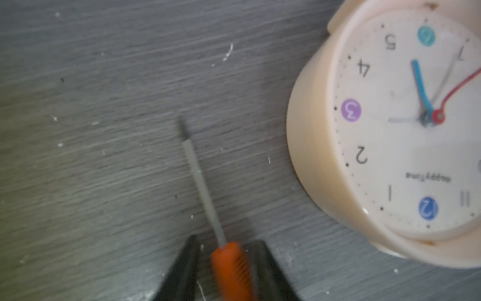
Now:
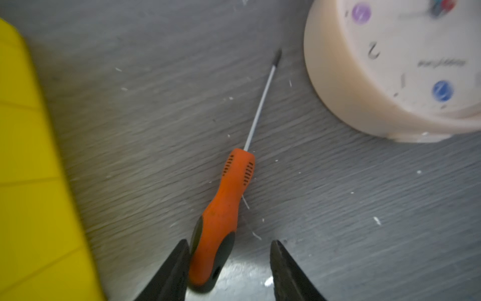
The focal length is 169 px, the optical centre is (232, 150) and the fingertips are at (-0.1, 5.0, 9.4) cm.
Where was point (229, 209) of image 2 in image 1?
out of view
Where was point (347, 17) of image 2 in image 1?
[336, 110]
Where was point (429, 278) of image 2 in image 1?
out of view
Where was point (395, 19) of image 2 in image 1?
[385, 123]
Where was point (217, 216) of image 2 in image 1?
out of view
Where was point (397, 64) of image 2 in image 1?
[385, 172]
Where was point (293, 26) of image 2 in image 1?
[277, 94]
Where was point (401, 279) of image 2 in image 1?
out of view
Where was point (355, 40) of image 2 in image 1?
[342, 140]
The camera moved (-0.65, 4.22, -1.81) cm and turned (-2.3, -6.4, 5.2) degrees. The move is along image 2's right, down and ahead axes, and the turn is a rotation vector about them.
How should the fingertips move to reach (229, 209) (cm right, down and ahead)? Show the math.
Same point in image 1: out of view, so can't triangulate
Estimated depth ~ 9.4 cm
Right of the camera ~ -0.1 cm
Down from the camera ~ 3.1 cm
Offset = (right, down, depth) - fingertips = (-0.1, 3.1, 9.4) - (-0.1, 5.0, 9.4) = (0.0, -1.9, 0.0) cm
Between the fingers? maybe
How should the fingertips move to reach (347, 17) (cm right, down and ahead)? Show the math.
Same point in image 1: (336, 110)
Lens distortion: small, but non-square pixels can throw off triangulation
Estimated depth ~ 8.8 cm
Right of the camera ~ 6.0 cm
Down from the camera ~ -6.5 cm
Offset = (right, down, depth) - fingertips = (6.0, -6.5, 8.8) - (-0.1, 5.0, 9.4) = (6.1, -11.5, -0.6) cm
Between the fingers? no
